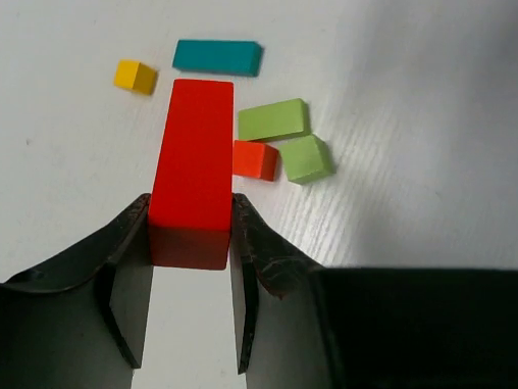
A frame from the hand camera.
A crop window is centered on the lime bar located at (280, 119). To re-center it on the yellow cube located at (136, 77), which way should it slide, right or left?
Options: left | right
left
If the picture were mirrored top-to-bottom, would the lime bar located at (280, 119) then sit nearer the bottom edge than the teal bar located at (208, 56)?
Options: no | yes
no
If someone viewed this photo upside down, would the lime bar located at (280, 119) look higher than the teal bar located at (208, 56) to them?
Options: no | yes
yes
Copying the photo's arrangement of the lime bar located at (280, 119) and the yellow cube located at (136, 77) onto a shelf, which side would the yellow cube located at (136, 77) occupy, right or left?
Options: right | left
left
